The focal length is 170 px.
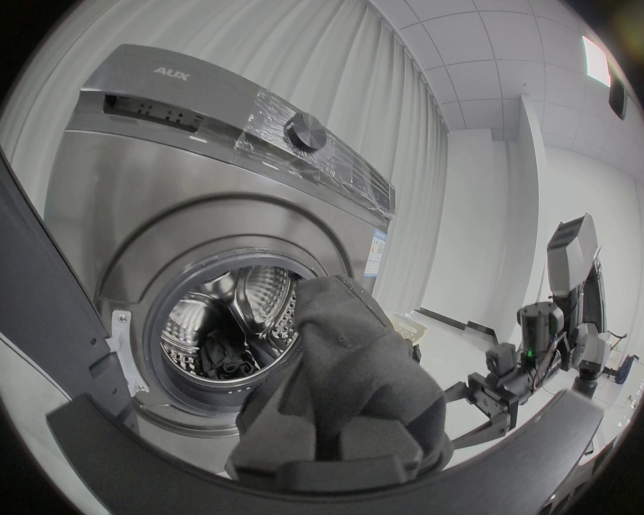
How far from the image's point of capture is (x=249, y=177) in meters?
0.188

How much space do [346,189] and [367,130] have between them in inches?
35.65

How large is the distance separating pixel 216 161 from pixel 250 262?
129 millimetres

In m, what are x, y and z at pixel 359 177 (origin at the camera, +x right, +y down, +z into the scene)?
(0.072, -0.150, 0.308)

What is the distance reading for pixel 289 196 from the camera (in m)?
0.229

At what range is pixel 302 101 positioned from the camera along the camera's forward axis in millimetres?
603

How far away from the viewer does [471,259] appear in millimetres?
1897

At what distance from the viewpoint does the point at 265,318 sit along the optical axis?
605 millimetres

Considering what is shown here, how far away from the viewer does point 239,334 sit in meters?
0.533

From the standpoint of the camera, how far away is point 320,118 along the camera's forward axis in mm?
686

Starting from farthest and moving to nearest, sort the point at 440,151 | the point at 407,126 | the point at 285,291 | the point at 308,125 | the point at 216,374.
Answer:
the point at 440,151 → the point at 407,126 → the point at 285,291 → the point at 216,374 → the point at 308,125

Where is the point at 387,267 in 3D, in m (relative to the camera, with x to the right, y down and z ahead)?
(0.500, 0.081, 1.282)

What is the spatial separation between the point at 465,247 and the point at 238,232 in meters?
2.724

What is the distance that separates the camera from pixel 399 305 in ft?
5.400

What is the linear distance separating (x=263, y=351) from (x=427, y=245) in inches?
82.86

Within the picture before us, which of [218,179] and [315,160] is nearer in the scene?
[218,179]

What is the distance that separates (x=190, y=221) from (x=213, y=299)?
38.0cm

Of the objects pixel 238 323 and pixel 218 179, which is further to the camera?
pixel 238 323

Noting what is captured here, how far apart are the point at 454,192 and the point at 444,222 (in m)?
0.507

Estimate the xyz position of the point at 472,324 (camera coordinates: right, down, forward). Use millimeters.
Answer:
(2026, 903, 1789)

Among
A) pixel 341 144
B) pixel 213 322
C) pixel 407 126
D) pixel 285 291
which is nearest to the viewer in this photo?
pixel 341 144

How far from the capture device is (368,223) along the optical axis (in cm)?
35.9

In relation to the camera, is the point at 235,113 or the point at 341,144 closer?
the point at 235,113
